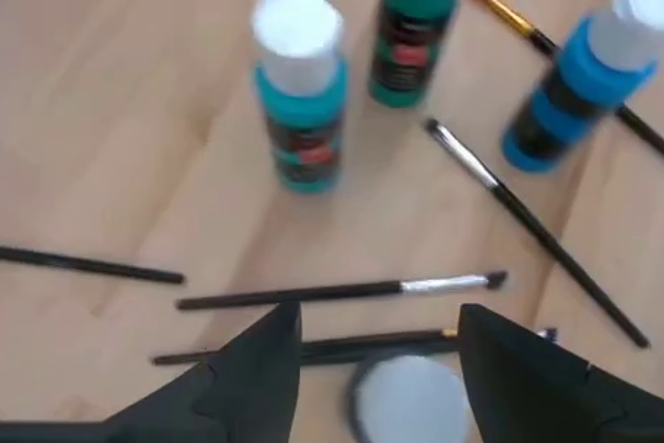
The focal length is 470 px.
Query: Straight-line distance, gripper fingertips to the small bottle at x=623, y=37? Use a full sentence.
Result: The small bottle at x=623, y=37 is located 0.136 m from the end effector's fingertips.
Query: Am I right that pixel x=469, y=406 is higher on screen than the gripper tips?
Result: No.
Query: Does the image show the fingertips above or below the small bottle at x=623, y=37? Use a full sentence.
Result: In the image, the fingertips are below the small bottle at x=623, y=37.
